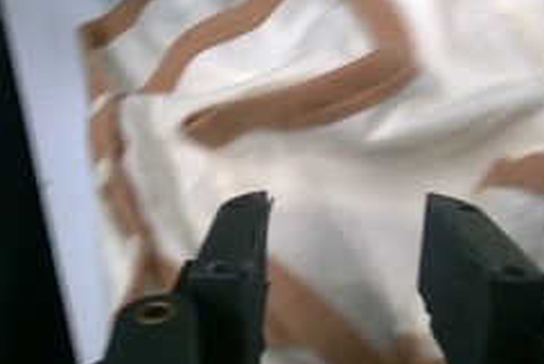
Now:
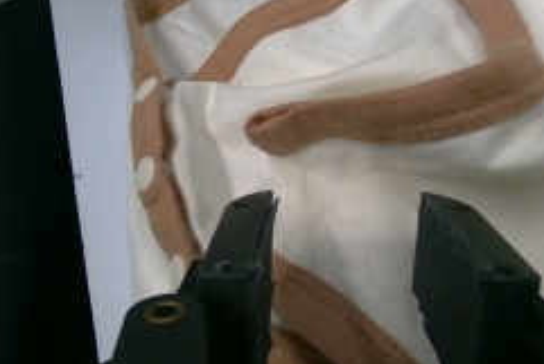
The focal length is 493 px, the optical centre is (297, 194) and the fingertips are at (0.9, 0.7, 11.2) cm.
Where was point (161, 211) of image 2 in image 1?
[117, 204]
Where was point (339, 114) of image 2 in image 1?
[255, 109]
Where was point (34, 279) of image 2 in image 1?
[12, 286]
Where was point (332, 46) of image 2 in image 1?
[256, 56]
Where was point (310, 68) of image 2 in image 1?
[239, 77]
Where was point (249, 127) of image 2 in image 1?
[185, 126]
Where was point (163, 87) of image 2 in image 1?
[114, 100]
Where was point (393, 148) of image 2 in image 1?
[300, 133]
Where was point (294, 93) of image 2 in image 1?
[224, 98]
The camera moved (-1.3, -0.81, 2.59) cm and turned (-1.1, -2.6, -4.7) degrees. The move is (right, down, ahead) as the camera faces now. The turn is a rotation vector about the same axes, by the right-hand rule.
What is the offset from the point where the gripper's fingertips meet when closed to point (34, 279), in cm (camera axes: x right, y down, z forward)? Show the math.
In image 1: (12, 286)
Lens distortion: small
Without the rotation = (12, 286) rotated by (1.1, 2.6, 4.7) degrees = (36, 252)
Shift in y = 252 − 279 = -27 px
Pixels from centre = 252 − 194 = 58 px
Depth = (focal length × move down − pixels from centre × move ahead) / shift = (493 × (-0.81) − 58 × 2.59) / (-27) = (-399.33 − 150.22) / (-27) = -549.55 / (-27) = 20.4 cm
Right of the camera = (x − centre x) × depth / focal length = (34 − 297) × 20.4 / 493 = -10.9 cm
Down from the camera = (y − centre y) × depth / focal length = (279 − 194) × 20.4 / 493 = 3.5 cm
Offset = (right, down, depth) − fingertips = (-10.9, 3.5, 20.4) − (0.9, 0.7, 11.2) = (-11.8, 2.8, 9.2) cm
If I closed now, would that point be between the fingertips? no
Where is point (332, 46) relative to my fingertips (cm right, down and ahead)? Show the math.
In image 1: (256, 56)
Lens distortion: small
Without the rotation = (256, 56) rotated by (1.1, 2.6, 4.7) degrees = (290, 44)
Shift in x = 290 − 332 = -42 px
Pixels from centre = 290 − 297 = -7 px
Depth = (focal length × move right − pixels from centre × move ahead) / shift = (493 × (-1.3) − (-7) × 2.59) / (-42) = (-640.9 − (-18.13)) / (-42) = -622.77 / (-42) = 14.8 cm
Right of the camera = (x − centre x) × depth / focal length = (332 − 297) × 14.8 / 493 = 1.1 cm
Down from the camera = (y − centre y) × depth / focal length = (46 − 194) × 14.8 / 493 = -4.4 cm
Offset = (right, down, depth) − fingertips = (1.1, -4.4, 14.8) − (0.9, 0.7, 11.2) = (0.2, -5.1, 3.6) cm
If I closed now, would that point be between the fingertips? no
